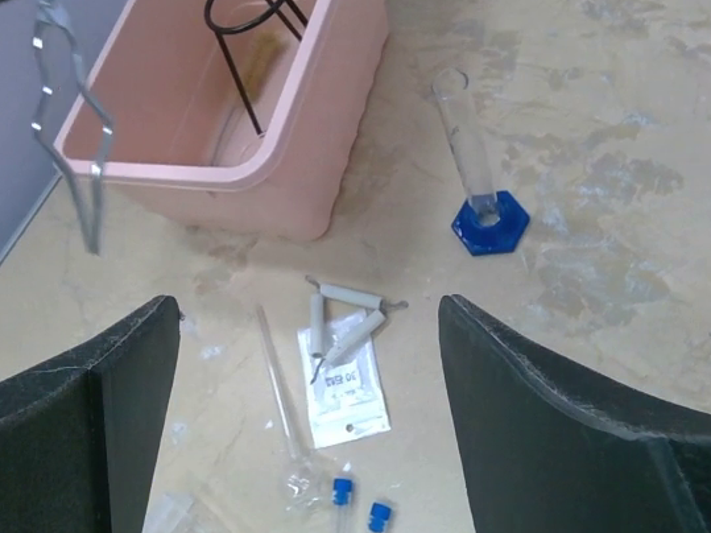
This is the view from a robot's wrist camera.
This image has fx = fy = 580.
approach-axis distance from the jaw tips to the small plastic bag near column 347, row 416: 3 inches
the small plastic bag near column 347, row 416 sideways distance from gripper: 1 inch to the right
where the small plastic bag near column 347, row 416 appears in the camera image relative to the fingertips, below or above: below
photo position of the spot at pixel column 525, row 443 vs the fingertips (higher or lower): lower
